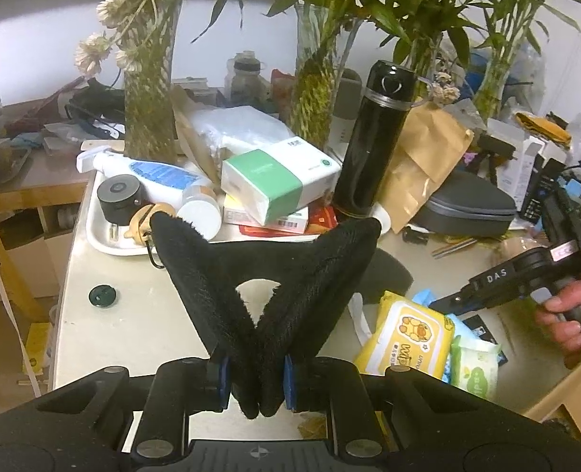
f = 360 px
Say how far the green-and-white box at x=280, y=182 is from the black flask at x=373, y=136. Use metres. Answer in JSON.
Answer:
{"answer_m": 0.140}
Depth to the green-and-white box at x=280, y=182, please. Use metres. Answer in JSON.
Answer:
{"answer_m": 0.417}
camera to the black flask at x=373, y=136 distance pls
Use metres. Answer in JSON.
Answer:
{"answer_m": 0.441}
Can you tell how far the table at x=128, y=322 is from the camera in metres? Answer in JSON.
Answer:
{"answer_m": 0.318}
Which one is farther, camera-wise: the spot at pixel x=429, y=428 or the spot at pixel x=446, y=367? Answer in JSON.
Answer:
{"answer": "spot at pixel x=446, y=367"}
